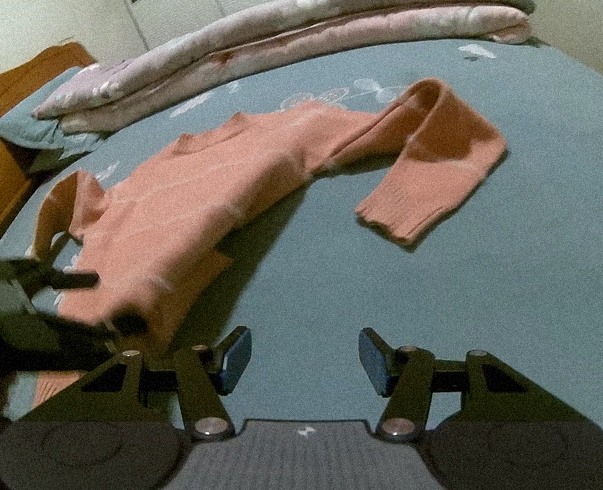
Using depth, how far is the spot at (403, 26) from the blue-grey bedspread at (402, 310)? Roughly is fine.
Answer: about 79 centimetres
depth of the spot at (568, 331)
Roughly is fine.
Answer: about 17 centimetres
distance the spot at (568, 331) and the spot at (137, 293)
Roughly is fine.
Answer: about 35 centimetres
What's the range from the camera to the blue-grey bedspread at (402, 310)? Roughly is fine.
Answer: about 23 centimetres
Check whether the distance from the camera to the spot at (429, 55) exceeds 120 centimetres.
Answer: nope
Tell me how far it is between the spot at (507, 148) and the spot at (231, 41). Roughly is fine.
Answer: about 79 centimetres
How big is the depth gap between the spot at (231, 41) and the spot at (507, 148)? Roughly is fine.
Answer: about 44 centimetres
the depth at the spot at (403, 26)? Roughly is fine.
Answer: about 66 centimetres
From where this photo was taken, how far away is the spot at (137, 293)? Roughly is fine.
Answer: about 23 centimetres
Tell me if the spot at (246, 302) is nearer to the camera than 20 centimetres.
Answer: nope
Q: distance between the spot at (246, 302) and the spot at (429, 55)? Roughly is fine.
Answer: about 66 centimetres
